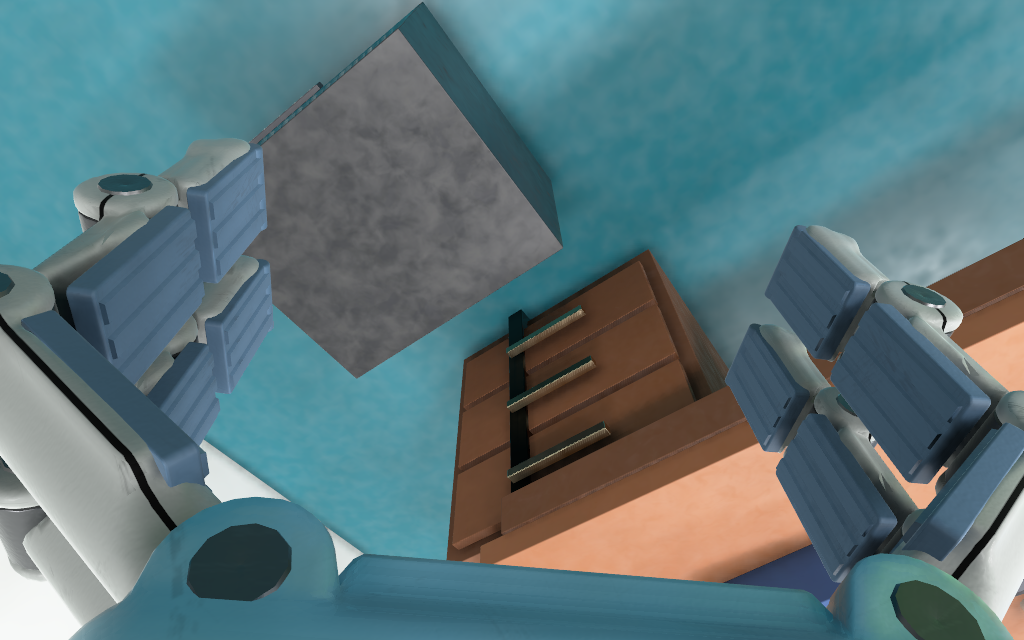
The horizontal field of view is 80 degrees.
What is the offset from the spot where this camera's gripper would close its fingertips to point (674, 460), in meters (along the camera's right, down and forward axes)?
(0.254, 0.233, 0.811)

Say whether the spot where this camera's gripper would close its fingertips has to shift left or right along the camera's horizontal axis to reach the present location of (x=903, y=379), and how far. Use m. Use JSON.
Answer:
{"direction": "right", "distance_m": 0.065}

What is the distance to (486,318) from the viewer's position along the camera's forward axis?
1.70 meters

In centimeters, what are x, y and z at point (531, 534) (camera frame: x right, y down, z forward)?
(3.3, 36.6, 103.5)

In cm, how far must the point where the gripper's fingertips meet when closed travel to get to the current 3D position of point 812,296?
6.5

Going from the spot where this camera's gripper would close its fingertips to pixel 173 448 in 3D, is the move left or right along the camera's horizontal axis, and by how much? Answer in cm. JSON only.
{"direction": "left", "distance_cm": 3.6}

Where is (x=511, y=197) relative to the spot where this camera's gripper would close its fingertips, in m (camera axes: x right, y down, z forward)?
(-0.004, -0.215, 0.969)

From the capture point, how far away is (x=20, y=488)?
0.08 metres

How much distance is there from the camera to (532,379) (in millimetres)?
1417

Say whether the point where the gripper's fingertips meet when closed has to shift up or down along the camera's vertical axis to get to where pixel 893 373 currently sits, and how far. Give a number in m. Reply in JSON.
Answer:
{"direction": "down", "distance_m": 0.020}

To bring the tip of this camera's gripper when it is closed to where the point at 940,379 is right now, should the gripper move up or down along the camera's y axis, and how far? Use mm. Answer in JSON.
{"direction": "down", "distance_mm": 20}

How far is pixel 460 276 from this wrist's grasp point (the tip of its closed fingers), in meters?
1.07

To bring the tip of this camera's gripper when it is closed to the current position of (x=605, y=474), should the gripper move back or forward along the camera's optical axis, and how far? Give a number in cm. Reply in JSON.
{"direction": "forward", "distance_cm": 87.3}

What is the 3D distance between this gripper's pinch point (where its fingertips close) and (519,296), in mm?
1510

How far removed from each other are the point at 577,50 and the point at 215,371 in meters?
1.34

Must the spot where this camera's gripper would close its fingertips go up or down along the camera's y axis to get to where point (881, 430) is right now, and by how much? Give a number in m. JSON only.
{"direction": "down", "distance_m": 0.030}

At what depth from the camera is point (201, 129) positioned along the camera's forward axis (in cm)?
139.8

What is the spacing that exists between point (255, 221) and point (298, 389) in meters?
1.81

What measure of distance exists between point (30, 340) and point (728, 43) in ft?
4.84

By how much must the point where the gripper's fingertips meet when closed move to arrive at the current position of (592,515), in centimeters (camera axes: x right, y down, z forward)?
(12.8, 32.7, 83.5)
